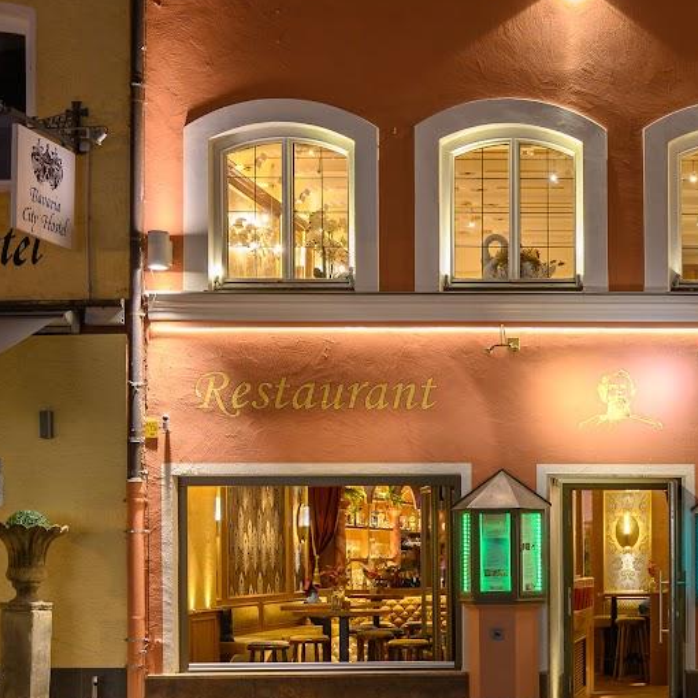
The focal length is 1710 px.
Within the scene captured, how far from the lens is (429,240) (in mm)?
15174

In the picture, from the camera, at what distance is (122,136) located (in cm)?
1532

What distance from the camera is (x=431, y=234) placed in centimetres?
1518

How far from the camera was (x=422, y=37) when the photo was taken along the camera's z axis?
1536cm

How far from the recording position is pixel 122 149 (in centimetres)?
1532

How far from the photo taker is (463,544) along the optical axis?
14.8 meters

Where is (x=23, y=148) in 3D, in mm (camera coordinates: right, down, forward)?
(-2560, -1578, 13651)

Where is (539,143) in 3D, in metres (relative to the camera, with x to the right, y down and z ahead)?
(1.72, -1.85, 15.41)

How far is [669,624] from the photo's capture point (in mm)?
14950

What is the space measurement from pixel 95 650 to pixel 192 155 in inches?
176

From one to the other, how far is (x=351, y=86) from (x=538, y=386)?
3.16 meters

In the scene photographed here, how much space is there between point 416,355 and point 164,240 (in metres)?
2.45

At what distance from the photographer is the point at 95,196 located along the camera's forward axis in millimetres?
15352

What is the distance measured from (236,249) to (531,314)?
8.92 ft

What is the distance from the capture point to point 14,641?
1465cm

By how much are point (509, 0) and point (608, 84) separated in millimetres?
1156

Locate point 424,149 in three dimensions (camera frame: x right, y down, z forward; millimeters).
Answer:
(678, -1768, 15242)

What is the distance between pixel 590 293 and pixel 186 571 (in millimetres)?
4338
